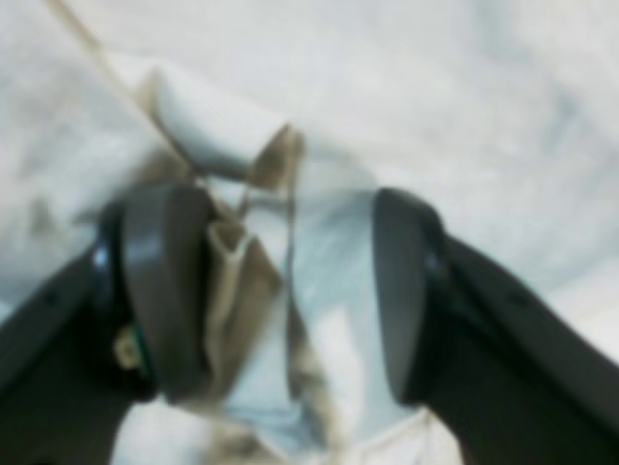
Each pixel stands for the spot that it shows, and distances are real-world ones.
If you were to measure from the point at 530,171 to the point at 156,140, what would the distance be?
0.09 metres

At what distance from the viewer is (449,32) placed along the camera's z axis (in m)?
0.12

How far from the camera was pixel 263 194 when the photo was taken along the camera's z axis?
4.29 inches

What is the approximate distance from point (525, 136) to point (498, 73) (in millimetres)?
16

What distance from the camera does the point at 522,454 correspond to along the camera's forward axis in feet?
0.23

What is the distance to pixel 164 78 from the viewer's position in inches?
4.14

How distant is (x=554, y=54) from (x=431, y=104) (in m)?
0.03

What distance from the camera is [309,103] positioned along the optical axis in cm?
10.8

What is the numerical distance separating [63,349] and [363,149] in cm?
7.0

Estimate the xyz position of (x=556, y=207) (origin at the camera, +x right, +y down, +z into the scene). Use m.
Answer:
(0.059, -0.006, 0.127)

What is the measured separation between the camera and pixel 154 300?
0.08 metres

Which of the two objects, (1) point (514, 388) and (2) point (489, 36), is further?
(2) point (489, 36)

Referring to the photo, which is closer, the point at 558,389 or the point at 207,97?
the point at 558,389

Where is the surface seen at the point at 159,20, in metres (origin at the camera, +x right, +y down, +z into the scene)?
(-0.030, -0.042, 0.104)

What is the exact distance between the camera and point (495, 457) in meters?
0.07

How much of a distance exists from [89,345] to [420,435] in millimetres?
84

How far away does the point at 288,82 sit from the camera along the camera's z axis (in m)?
0.11

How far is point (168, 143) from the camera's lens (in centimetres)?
10.8

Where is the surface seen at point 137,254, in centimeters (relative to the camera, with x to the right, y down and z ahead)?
(-2.7, 0.4, 8.0)

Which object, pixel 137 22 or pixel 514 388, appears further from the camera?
pixel 137 22
